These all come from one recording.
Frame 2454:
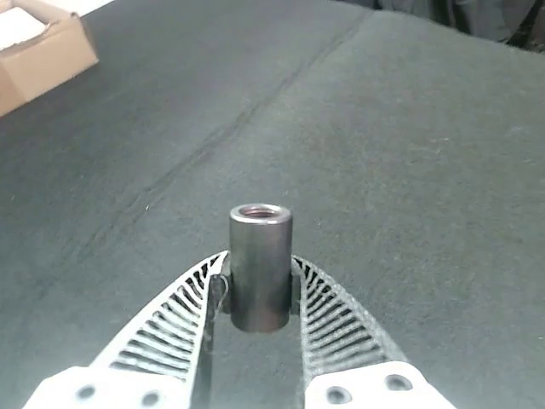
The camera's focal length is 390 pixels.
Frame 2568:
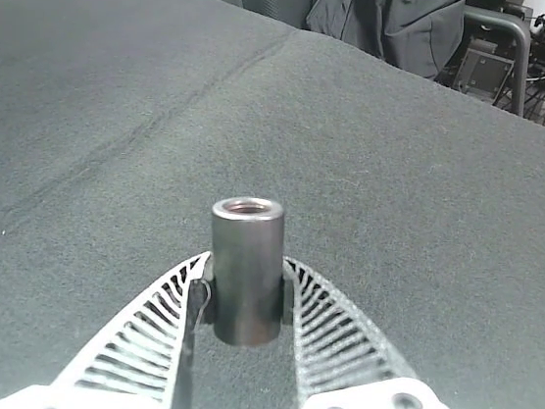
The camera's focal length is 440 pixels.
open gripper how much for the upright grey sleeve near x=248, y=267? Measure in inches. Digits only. 0.7
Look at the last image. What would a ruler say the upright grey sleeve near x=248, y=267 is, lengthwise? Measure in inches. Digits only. 1.6
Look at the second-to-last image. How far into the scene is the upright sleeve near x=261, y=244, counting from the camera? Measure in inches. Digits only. 4.5
